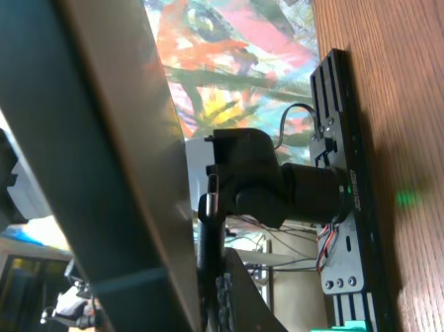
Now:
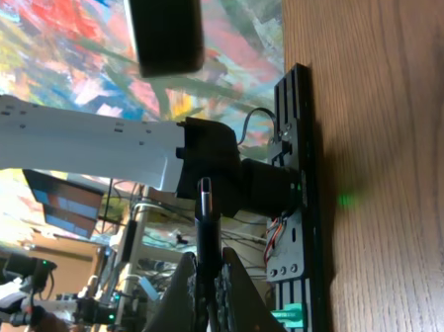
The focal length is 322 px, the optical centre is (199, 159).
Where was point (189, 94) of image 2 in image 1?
[221, 89]
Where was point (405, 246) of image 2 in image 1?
out of view
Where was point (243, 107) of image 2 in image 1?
[279, 95]
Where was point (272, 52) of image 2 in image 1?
[304, 34]
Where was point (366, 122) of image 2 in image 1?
[423, 109]
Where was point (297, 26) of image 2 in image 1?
[329, 5]
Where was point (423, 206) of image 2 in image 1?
out of view
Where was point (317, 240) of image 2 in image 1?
[376, 247]
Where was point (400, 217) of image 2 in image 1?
out of view
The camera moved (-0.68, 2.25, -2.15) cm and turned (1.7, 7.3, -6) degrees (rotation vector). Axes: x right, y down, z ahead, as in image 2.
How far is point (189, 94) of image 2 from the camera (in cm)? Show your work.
Same point in image 1: (221, 89)
Lens distortion: small
With the camera's turn undone = (221, 89) rotated by (-1.7, -7.3, 6) degrees = (187, 100)
Shift in y = 100 - 94 = 6 px, too small to triangulate
Estimated depth ≈ 113.8 cm
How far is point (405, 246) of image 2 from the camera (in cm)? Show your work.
Same point in image 1: out of view, so can't triangulate
Estimated depth ≈ 25.7 cm
